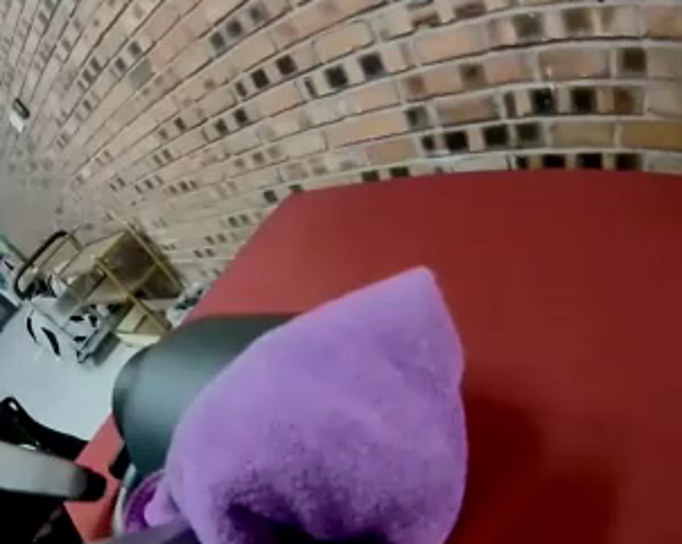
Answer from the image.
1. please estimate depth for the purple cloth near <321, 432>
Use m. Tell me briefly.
Measured from the camera, the purple cloth near <321, 432> is 0.091 metres away.
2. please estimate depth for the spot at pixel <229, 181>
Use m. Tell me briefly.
Measured from the camera, the spot at pixel <229, 181> is 1.016 metres away.
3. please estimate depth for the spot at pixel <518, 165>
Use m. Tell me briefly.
Measured from the camera, the spot at pixel <518, 165> is 0.660 metres away.
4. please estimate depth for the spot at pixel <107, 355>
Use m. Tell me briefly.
Measured from the camera, the spot at pixel <107, 355> is 1.907 metres away.
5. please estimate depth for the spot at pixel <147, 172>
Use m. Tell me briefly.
Measured from the camera, the spot at pixel <147, 172> is 1.123 metres away.
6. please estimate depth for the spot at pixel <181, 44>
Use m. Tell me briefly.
Measured from the camera, the spot at pixel <181, 44> is 0.714 metres away.
